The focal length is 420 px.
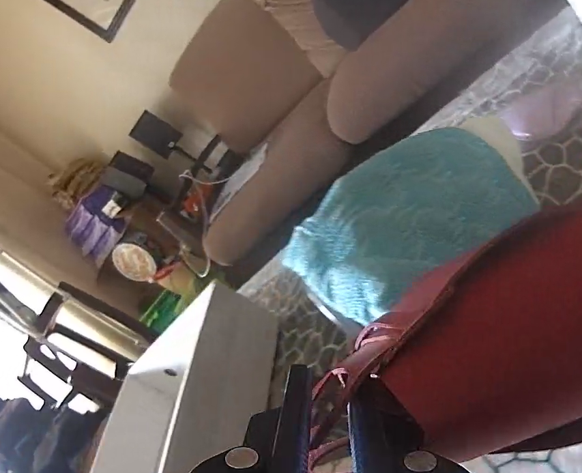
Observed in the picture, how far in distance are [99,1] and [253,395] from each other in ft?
6.563

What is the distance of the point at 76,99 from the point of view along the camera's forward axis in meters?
1.973

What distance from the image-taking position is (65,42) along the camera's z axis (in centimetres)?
178.5

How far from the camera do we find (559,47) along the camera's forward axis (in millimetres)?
344

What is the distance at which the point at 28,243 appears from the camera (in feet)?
6.174

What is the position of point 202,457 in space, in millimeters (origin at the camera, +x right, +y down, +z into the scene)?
(-91, 214, 365)

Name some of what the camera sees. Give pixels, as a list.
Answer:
- red leather pouch (527,332)

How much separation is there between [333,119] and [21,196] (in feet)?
6.082

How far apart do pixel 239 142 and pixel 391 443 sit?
1.753 m

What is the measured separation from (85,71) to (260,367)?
2009mm

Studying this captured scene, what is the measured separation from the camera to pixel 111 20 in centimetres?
170.7

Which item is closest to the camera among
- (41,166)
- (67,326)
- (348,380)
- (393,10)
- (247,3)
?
(348,380)

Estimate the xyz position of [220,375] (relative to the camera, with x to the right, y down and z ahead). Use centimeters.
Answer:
(-8.0, 15.3, 44.5)

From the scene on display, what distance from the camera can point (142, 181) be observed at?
6.469ft

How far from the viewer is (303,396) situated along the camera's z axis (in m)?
0.099

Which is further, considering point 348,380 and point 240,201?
point 240,201

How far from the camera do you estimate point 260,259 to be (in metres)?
1.392

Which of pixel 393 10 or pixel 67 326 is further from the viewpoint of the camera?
pixel 67 326
